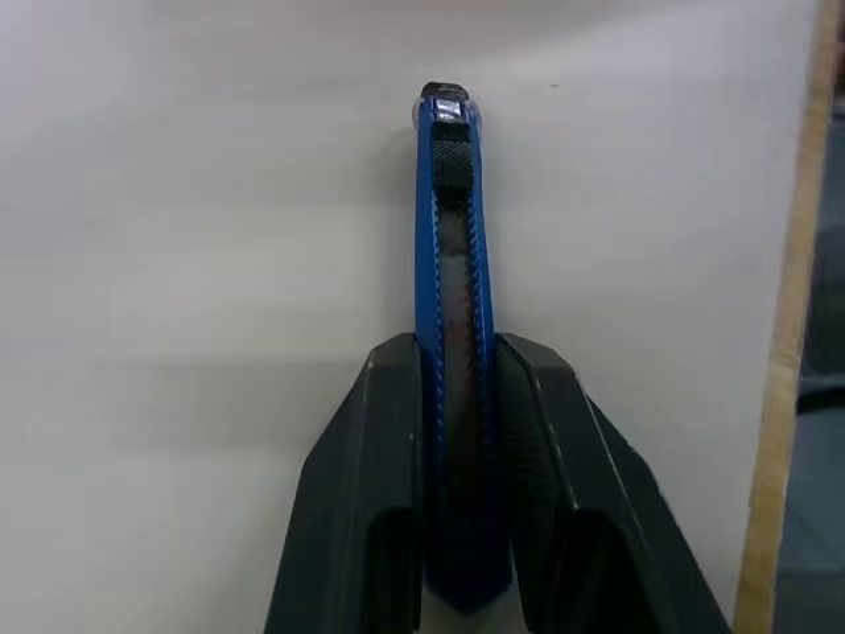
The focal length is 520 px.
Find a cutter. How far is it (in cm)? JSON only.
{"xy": [453, 263], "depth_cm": 10.0}
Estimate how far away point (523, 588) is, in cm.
7.0
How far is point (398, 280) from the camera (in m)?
0.11
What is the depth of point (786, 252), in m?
0.12
